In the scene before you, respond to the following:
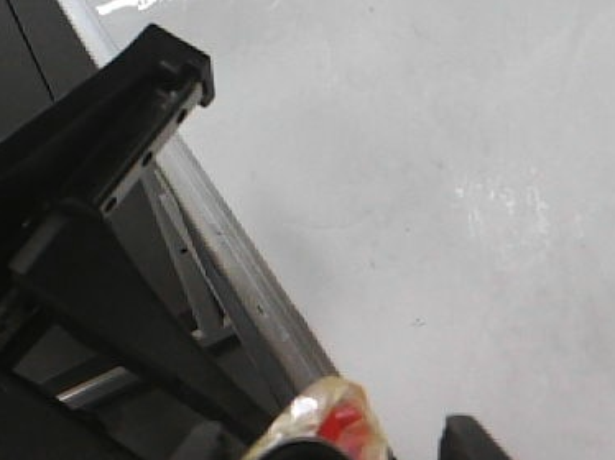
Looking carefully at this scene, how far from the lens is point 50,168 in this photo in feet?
0.59

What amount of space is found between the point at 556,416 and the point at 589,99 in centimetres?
9.6

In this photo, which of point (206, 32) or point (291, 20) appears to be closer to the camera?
point (291, 20)

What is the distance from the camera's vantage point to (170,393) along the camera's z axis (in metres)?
0.17

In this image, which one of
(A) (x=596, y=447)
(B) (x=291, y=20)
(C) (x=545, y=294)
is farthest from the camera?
(B) (x=291, y=20)

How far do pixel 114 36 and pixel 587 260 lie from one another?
1.094ft

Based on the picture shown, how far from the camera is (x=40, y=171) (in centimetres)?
17.9

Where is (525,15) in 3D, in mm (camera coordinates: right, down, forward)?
(73, -72, 271)

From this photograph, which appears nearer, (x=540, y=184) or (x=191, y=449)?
(x=191, y=449)

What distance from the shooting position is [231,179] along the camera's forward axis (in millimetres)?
367

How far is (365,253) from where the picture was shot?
0.964 feet

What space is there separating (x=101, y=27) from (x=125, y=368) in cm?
36.7

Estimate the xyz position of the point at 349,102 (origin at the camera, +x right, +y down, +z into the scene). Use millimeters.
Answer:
(17, -51, 323)

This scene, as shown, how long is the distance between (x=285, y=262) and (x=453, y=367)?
0.10 meters

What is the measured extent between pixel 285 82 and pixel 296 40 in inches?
0.77

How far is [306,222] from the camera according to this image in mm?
322

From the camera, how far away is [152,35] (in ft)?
0.67

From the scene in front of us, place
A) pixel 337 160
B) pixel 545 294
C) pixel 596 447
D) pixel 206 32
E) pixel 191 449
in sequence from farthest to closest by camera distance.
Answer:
pixel 206 32 > pixel 337 160 > pixel 545 294 > pixel 596 447 > pixel 191 449

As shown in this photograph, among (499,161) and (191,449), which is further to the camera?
(499,161)

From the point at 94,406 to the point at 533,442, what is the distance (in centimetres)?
12.5

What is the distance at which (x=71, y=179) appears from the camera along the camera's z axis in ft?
0.60

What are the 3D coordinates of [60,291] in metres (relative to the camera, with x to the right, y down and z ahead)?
(-0.050, 0.012, 0.164)

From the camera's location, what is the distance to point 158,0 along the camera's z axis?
17.72 inches
